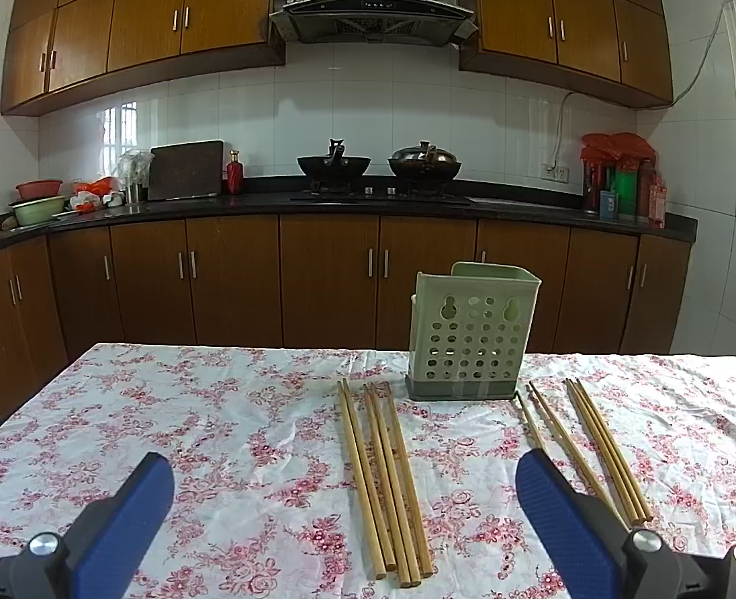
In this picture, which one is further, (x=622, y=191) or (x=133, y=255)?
(x=622, y=191)

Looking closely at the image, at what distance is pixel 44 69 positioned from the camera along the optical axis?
1.372 m

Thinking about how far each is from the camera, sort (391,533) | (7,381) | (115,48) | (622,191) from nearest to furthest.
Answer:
(391,533)
(7,381)
(115,48)
(622,191)

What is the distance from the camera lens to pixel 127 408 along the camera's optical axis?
1.247 ft

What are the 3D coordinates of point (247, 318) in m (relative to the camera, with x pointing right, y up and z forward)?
(-0.475, -0.070, 1.582)

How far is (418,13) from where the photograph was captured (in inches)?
54.57

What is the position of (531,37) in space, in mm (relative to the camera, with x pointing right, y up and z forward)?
(731, 1180, 1463)

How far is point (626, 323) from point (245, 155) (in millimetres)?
1991

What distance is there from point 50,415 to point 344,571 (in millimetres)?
364

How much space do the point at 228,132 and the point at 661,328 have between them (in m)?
2.349

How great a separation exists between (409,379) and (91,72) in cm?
204.9

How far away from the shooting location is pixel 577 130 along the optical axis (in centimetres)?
191.8

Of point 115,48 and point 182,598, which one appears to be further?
point 115,48

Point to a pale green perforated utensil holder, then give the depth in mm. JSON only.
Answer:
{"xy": [473, 334], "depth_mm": 415}

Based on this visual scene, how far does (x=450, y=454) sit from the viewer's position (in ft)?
1.136

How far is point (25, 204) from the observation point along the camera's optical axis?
5.220 feet

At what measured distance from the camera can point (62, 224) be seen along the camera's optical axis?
1.454 meters

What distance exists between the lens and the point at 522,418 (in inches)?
15.88
